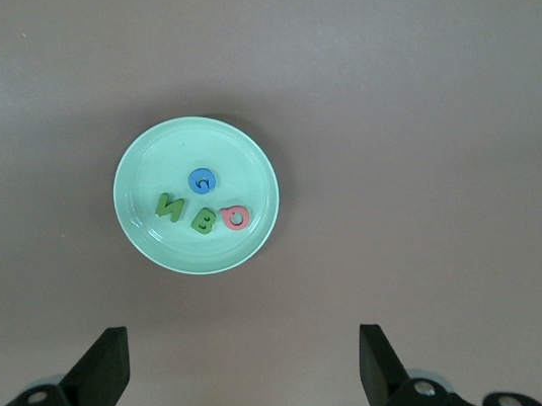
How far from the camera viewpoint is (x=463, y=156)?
1.606 ft

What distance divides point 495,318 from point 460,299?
0.07 meters

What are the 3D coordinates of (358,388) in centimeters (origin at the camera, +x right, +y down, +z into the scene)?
(13.0, 27.6, 59.1)

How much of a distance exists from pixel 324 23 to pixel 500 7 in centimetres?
20.3

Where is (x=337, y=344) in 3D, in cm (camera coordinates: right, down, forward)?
(9.6, 20.3, 56.8)

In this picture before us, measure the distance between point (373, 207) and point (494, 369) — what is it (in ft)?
1.07

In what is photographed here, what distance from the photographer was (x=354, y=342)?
567 millimetres

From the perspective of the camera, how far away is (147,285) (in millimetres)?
532

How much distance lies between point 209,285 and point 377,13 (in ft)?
1.30

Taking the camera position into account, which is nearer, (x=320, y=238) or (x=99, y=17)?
(x=99, y=17)

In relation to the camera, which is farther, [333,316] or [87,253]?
[333,316]

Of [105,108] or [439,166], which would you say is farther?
[439,166]

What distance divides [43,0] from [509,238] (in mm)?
643

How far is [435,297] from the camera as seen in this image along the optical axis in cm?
54.9

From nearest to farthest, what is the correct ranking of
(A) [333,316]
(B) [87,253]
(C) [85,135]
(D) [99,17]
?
(D) [99,17] < (C) [85,135] < (B) [87,253] < (A) [333,316]

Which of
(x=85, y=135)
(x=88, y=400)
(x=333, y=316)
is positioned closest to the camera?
(x=88, y=400)

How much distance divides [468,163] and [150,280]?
0.44 m

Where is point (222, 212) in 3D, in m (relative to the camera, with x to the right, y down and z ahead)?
(-0.061, 0.011, 0.495)

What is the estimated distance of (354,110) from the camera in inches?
18.46

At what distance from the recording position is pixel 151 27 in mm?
435

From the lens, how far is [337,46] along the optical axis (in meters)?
0.45

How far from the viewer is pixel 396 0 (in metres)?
0.43

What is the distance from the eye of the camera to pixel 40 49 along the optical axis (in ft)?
1.44
